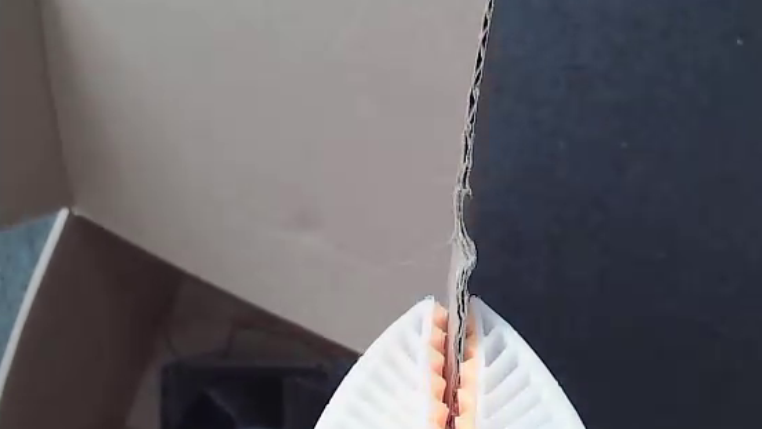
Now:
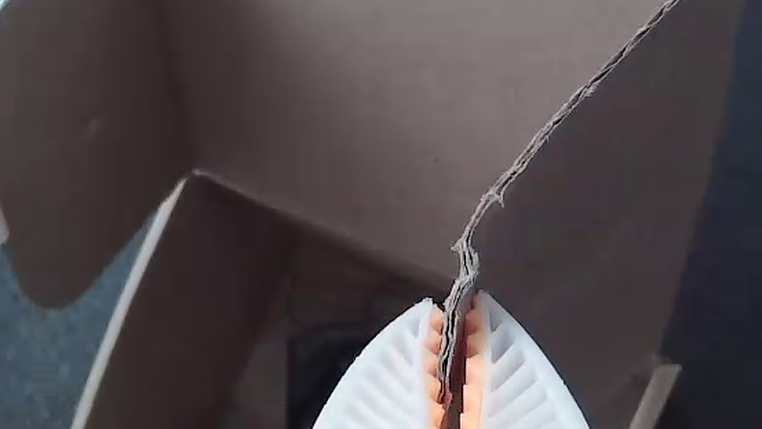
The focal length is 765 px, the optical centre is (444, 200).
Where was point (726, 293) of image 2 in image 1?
[563, 320]
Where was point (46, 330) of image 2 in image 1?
out of view
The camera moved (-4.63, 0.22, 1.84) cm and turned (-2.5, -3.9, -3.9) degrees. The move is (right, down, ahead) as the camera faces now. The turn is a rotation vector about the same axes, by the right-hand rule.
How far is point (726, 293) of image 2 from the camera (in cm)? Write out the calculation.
In image 1: (563, 320)
Lens distortion: too large to triangulate
Estimated depth ≈ 28.2 cm
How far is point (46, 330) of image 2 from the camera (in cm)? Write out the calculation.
In image 1: out of view, so can't triangulate
Estimated depth ≈ 36.8 cm
